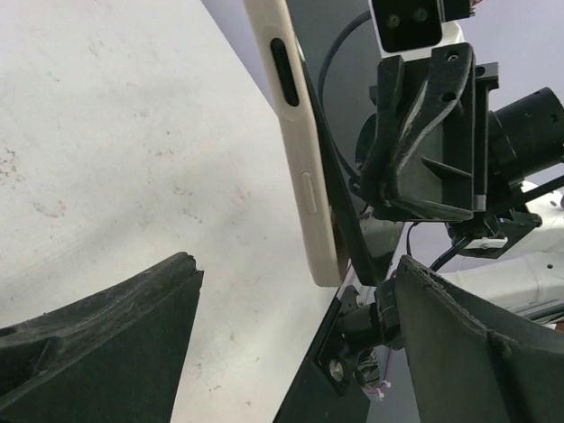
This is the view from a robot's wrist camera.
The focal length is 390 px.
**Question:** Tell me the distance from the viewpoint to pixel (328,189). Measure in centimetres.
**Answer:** around 14.1 cm

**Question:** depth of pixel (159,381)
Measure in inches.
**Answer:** around 4.4 in

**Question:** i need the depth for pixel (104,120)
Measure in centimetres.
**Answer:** around 43.8 cm

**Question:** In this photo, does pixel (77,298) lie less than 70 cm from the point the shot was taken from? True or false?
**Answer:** true

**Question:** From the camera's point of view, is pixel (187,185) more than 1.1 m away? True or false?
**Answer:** false

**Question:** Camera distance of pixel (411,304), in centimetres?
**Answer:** around 11.8 cm

